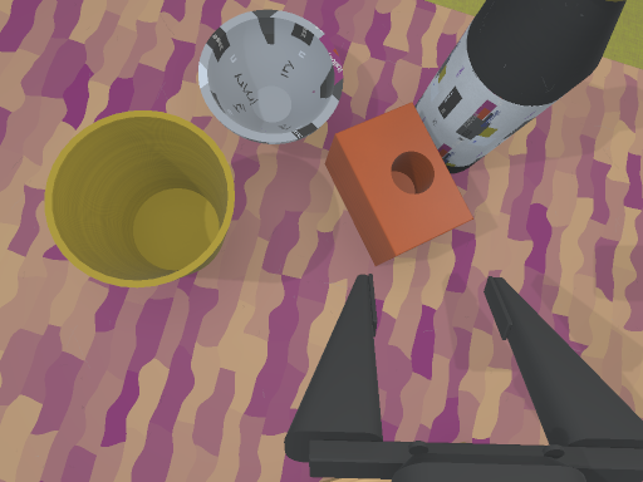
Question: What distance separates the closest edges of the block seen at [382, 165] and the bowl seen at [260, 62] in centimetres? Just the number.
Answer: 1

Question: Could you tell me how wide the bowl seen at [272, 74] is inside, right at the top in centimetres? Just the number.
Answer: 7

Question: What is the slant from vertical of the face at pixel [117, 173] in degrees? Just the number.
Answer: 9

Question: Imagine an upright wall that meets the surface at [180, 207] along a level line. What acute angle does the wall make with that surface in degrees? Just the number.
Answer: 90

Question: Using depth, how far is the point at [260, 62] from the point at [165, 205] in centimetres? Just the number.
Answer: 11

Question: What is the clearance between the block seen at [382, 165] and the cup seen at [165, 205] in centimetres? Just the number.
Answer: 6

